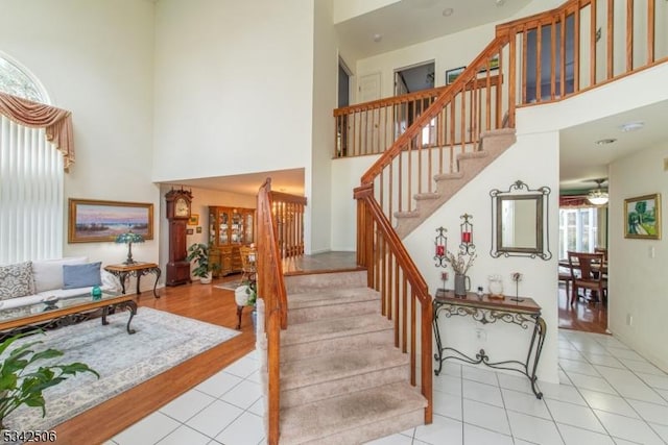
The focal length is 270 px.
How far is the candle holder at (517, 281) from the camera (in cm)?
282.1
